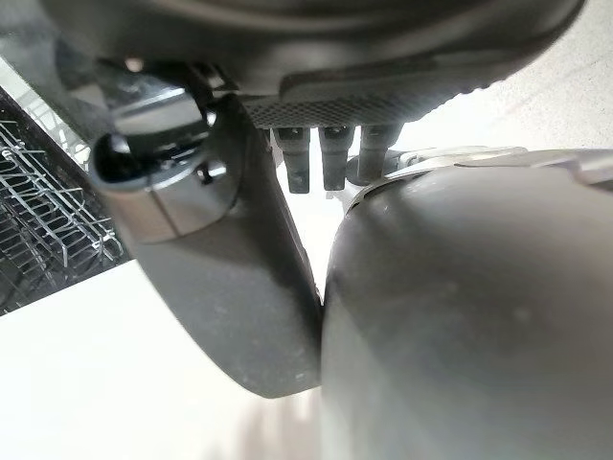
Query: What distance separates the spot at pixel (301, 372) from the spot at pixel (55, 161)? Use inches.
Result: 28.5 in
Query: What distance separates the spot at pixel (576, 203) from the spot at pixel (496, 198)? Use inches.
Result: 0.7 in
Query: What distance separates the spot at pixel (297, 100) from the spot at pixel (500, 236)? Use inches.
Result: 2.2 in
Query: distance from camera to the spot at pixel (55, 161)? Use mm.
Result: 576 mm
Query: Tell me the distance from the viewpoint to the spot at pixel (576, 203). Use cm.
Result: 7.1 cm
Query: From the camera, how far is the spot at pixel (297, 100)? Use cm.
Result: 6.2 cm
